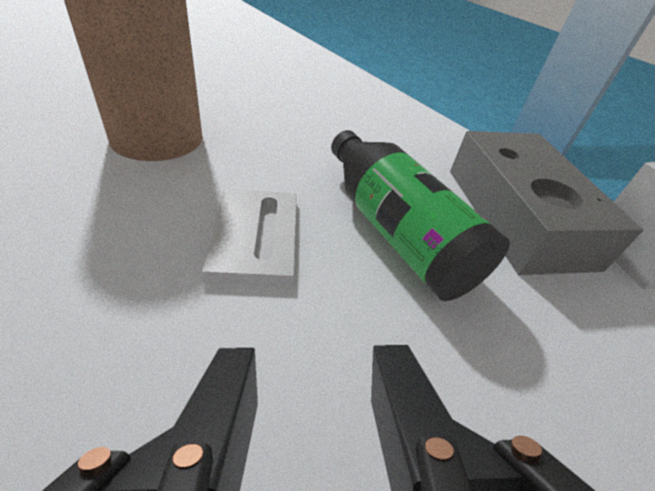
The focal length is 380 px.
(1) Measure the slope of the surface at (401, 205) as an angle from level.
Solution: 52 degrees
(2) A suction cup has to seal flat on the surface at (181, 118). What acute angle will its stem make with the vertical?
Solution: 90 degrees
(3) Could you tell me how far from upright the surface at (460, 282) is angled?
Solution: 0 degrees
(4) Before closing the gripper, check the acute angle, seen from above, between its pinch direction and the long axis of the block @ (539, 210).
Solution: 83 degrees
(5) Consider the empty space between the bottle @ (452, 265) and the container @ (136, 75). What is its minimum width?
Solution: 5.6 in
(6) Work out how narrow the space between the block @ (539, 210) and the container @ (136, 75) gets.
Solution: 11.0 in
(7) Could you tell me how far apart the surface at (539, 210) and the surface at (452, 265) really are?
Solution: 4.4 in
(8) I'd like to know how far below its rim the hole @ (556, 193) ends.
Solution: 0.4 in
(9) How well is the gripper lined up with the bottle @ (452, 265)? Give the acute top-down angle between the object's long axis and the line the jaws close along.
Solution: 63 degrees
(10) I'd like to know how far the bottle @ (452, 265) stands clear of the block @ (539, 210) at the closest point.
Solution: 1.4 in
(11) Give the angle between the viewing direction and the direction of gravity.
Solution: 46 degrees
